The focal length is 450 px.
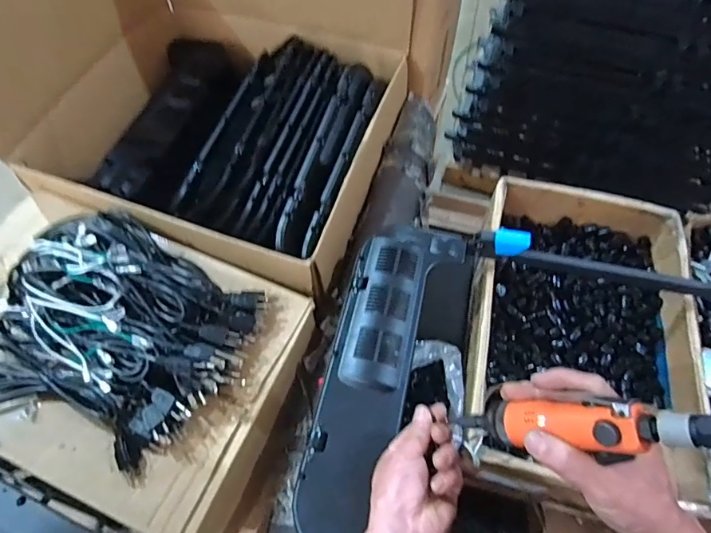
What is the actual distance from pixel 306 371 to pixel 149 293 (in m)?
0.249

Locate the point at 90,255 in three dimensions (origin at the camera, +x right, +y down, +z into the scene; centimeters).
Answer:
(-34.4, -1.4, 59.3)

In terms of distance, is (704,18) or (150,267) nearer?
(150,267)

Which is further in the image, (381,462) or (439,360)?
(439,360)

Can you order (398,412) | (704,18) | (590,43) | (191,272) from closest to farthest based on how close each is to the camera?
(398,412) < (191,272) < (704,18) < (590,43)

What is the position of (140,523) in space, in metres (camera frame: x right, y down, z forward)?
(-0.252, 0.300, 0.542)

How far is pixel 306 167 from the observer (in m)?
0.782

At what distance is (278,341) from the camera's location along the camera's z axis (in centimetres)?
64.5

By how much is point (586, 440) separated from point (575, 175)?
1682 mm

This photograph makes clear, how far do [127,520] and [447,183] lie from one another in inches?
69.18

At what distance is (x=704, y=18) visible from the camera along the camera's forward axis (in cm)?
119.9

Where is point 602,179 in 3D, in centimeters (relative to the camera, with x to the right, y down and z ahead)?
(93.4, -32.8, 166.4)

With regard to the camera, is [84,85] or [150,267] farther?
[84,85]

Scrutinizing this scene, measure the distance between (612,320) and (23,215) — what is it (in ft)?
3.456

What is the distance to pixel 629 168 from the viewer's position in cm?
152.6

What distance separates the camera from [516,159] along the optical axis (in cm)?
192.0

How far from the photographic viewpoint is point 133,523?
0.540 metres

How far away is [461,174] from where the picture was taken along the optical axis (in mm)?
1959

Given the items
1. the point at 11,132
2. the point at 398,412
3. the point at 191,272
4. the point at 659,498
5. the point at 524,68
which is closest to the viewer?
the point at 659,498

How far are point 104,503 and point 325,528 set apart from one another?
0.876ft

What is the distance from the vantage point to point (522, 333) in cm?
87.7

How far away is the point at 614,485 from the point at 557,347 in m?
0.536

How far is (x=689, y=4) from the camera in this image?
1157 mm
